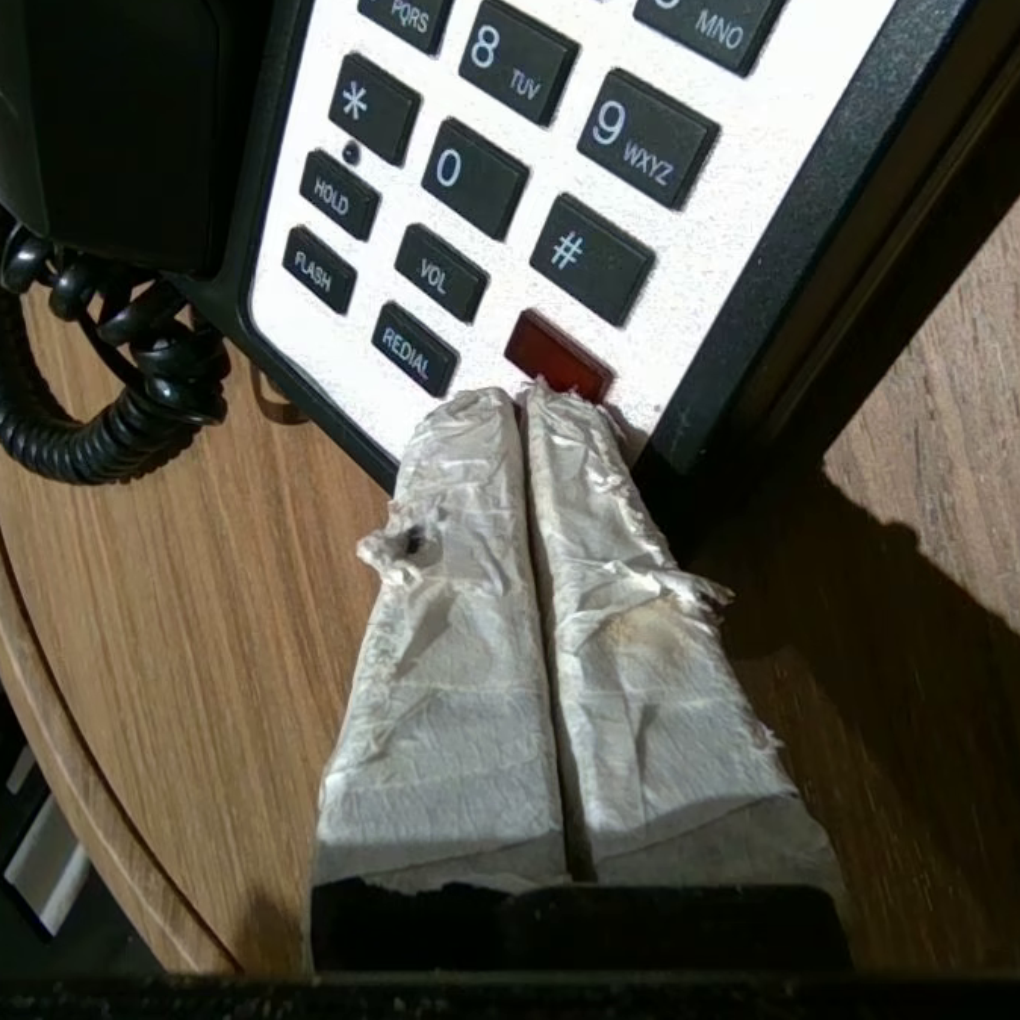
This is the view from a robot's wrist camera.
Suppose the long black plastic phone handset gets bumped rightward in the photo. Does that move it toward the centre?
Yes

If something were placed exactly halfway between the long black plastic phone handset and the keypad, would it appear to the left of the long black plastic phone handset?
No

